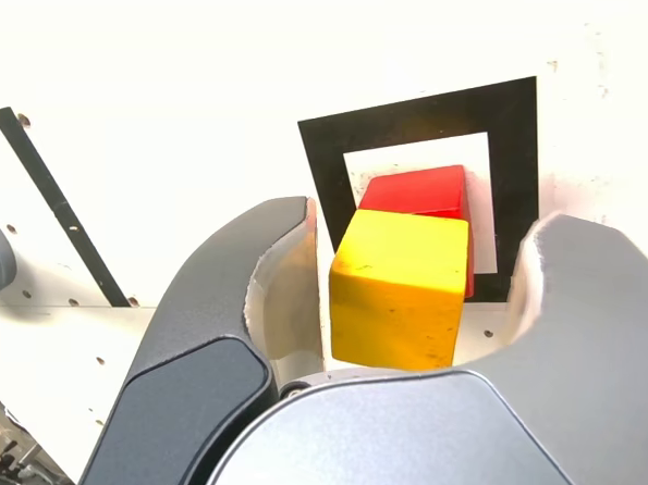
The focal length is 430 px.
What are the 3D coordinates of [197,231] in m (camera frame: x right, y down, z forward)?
(-0.074, -0.007, 0.248)

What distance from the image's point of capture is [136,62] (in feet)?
0.66

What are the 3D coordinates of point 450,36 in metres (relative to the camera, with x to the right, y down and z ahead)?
(0.047, -0.077, 0.158)

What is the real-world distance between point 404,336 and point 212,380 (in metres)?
0.08

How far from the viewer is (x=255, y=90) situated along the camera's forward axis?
0.19m

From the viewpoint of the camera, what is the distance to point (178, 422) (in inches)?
2.42

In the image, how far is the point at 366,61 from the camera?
6.74 inches

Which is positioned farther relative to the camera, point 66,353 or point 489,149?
point 66,353

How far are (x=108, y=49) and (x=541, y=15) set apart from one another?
7.40 inches

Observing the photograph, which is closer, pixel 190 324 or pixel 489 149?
pixel 190 324

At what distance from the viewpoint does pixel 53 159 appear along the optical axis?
0.822ft

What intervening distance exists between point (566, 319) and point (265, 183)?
0.17 meters

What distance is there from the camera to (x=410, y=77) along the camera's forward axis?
0.17 m

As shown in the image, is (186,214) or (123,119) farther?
(186,214)

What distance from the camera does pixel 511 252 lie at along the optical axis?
19.8 cm

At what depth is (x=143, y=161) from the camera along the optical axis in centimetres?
23.2

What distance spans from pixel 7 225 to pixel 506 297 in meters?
0.33

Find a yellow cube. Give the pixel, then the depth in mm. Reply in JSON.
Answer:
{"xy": [400, 288], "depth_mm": 126}

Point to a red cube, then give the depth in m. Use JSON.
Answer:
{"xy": [418, 189], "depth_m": 0.174}

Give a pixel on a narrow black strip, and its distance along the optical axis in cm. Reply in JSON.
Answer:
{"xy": [59, 208], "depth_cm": 27.3}
